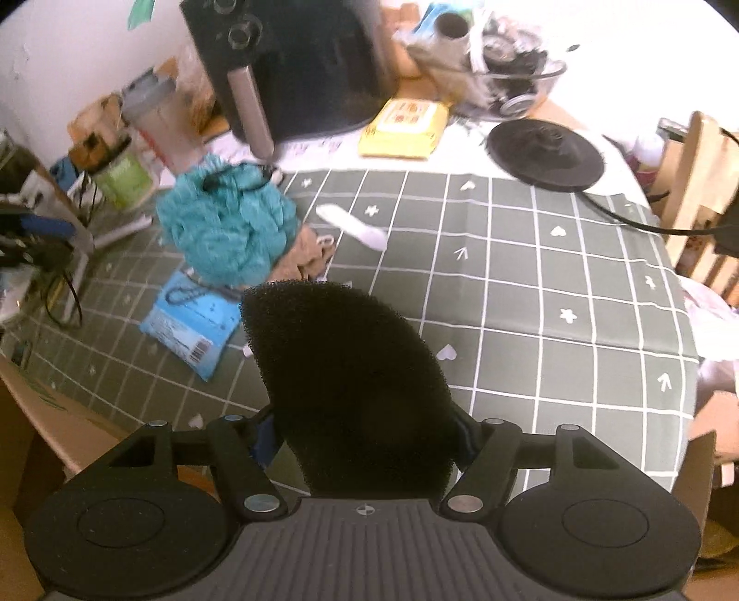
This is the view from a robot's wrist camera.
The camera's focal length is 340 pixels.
The spot at pixel 396,421 and the black foam sponge seen at 347,384 sit about 2 centimetres from each other.
From where the picture was taken, the spot at pixel 360,234 is about 33 centimetres away.
The spot at pixel 354,53 has a depth from the camera of 34 centimetres.
A straight line from the spot at pixel 568,368 to the spot at pixel 354,53 would be 43 centimetres long.
From the viewpoint of this photo, the black foam sponge seen at 347,384 is 11 centimetres away.
